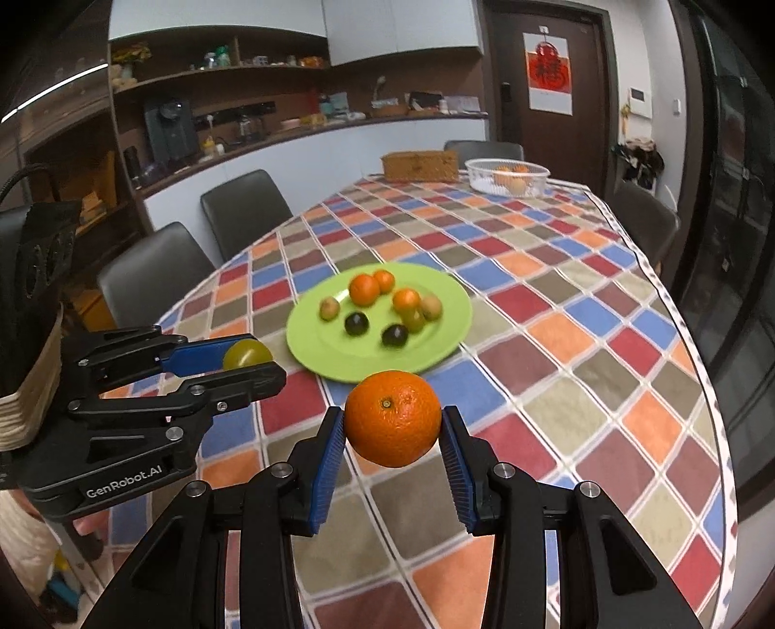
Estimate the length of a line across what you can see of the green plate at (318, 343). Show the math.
Real size ≈ 21.8 cm
Edges: (286, 336), (470, 305)
Size in pixels = √((470 - 286)² + (336 - 305)²) = 187 px
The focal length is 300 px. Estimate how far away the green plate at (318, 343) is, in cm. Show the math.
Distance = focal length · real size / size in pixels = 300 · 21.8 / 187 = 35.0 cm
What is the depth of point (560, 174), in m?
1.837
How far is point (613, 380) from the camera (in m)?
0.252
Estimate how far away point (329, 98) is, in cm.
182.7
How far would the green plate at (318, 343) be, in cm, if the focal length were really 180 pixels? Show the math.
Distance = focal length · real size / size in pixels = 180 · 21.8 / 187 = 21.0 cm
